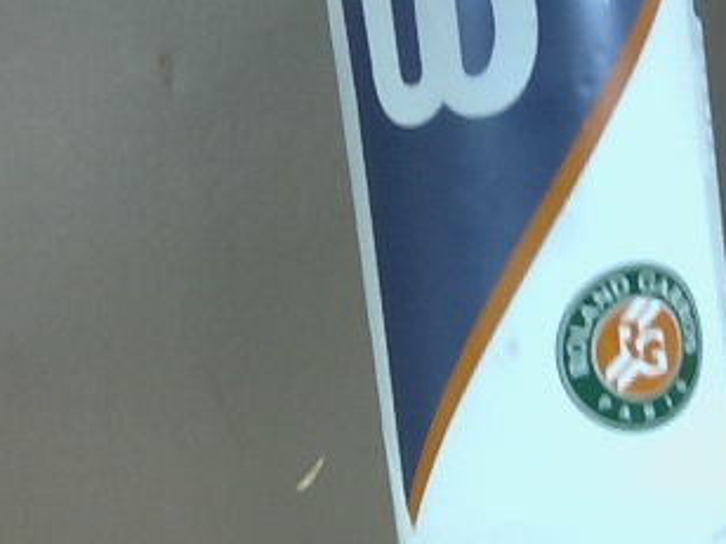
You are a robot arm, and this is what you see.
Question: depth from camera for the spot at pixel (76, 453)
No need to be exact.
Answer: 277mm

Question: How far from the camera would you say the spot at pixel (234, 297) is? No need to be exact.
Answer: 270mm

Question: What distance is the spot at pixel (74, 493) from the camera at? No need to be exact.
Answer: 278mm

